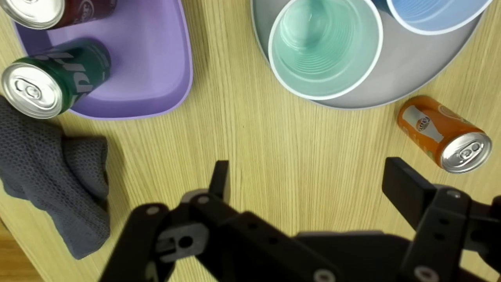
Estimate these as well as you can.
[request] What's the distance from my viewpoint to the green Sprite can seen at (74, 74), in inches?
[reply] 10.8 inches.
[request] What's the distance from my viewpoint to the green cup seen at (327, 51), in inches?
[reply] 12.4 inches.
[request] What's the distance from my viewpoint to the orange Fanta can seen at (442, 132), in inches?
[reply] 12.4 inches.
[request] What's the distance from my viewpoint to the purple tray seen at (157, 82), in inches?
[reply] 14.4 inches.
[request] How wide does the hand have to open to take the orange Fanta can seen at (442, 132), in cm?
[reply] 5.9 centimetres.
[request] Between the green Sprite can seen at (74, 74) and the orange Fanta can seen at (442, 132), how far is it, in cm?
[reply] 38.5 centimetres.
